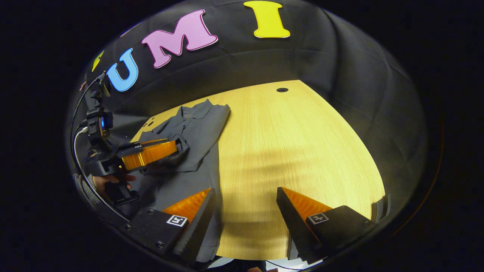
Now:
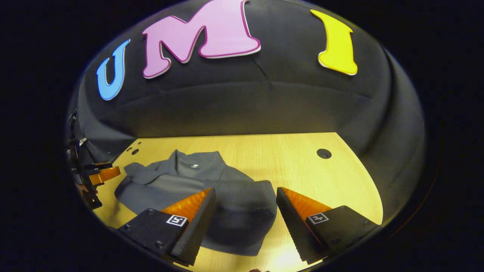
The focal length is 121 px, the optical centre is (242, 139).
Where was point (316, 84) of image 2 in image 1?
[260, 48]
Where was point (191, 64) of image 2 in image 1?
[182, 55]
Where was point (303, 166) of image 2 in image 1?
[262, 98]
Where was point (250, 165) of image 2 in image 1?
[227, 103]
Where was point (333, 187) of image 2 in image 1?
[283, 104]
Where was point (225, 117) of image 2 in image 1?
[210, 81]
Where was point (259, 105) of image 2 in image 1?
[228, 69]
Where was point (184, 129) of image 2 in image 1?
[186, 96]
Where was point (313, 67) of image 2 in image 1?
[254, 39]
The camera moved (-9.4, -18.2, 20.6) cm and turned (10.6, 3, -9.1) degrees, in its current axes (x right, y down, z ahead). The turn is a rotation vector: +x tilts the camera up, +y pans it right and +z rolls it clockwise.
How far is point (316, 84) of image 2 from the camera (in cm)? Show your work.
Match in image 1: (260, 48)
Lens distortion: too large to triangulate
Estimated depth ≈ 27.9 cm
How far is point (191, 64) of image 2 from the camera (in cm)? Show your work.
Match in image 1: (182, 55)
Lens distortion: too large to triangulate
Estimated depth ≈ 24.2 cm
